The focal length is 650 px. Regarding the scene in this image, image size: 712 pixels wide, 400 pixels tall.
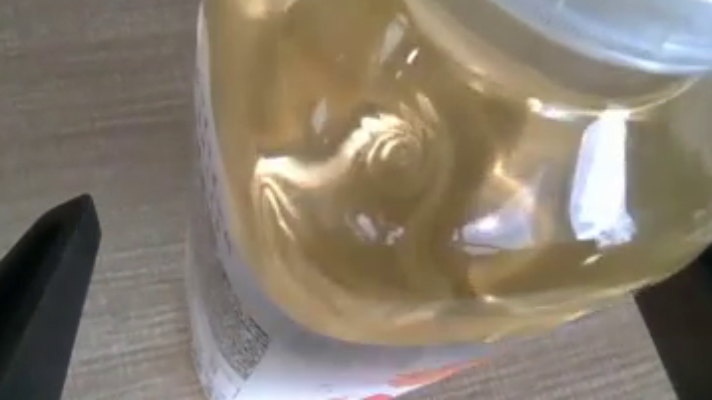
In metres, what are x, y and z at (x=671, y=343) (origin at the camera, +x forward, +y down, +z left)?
(0.104, 0.023, -0.049)

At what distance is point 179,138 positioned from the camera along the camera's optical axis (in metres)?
0.215

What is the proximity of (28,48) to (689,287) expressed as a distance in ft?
0.683

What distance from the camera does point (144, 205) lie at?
0.202 meters

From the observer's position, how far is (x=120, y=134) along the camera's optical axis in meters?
0.210

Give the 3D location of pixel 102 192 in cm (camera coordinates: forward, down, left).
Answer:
(20.0, -0.3, 8.1)

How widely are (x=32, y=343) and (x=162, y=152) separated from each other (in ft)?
0.442

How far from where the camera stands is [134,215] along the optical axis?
0.199m

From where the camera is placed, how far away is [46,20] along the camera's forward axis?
221mm

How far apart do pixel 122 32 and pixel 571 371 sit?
0.636 feet

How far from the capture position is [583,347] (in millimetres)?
224

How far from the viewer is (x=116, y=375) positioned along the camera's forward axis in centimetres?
17.7

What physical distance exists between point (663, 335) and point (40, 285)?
0.096m

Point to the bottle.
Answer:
(462, 231)

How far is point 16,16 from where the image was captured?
219mm
